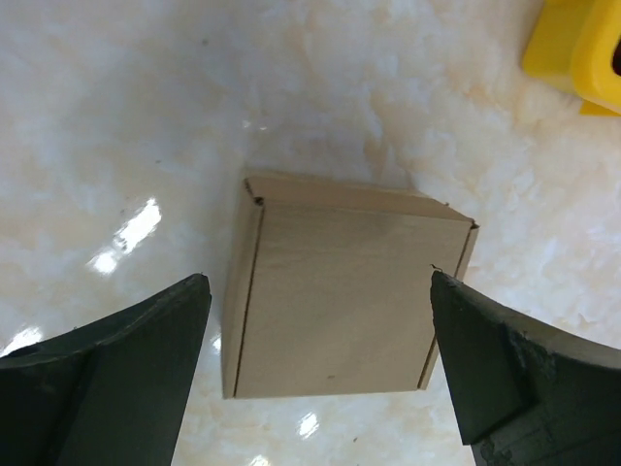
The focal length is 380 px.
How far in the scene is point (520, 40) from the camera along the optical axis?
0.730ft

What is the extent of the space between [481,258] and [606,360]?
21.4 cm

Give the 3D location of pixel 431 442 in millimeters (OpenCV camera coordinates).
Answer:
(100, 180, 324)

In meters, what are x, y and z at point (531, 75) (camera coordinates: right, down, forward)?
(0.129, -0.095, 0.224)

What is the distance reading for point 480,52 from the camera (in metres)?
0.219

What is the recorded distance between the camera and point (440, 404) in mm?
311

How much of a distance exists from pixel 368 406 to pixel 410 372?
102mm

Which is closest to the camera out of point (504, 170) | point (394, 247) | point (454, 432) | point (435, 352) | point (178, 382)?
point (178, 382)

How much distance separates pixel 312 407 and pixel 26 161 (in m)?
0.232

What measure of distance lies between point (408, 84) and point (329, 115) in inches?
1.95

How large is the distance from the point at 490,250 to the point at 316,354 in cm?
15.8

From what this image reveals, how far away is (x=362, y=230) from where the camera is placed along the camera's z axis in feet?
0.551

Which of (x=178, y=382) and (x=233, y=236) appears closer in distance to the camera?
(x=178, y=382)

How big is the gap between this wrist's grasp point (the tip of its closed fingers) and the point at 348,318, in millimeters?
43

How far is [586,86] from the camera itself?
0.583 feet

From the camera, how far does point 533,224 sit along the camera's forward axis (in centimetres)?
27.3

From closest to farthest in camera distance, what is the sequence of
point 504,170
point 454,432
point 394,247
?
point 394,247 → point 504,170 → point 454,432

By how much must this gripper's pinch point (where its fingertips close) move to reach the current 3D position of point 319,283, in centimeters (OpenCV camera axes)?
(0.1, 0.4, 2.3)

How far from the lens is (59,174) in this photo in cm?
18.4

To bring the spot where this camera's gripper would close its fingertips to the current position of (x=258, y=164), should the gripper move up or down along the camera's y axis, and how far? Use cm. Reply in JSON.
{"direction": "up", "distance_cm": 5.7}

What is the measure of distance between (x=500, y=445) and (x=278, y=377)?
0.381ft

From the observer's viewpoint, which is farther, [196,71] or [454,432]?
[454,432]

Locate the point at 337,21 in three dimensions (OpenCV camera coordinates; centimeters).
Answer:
(1.1, -10.9, 19.4)

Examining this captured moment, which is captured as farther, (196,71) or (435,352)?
(435,352)

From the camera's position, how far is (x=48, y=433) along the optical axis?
0.211 feet

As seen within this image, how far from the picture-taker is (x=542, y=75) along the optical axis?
215mm

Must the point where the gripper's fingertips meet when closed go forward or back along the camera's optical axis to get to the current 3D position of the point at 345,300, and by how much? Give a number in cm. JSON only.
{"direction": "forward", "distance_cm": 3.0}
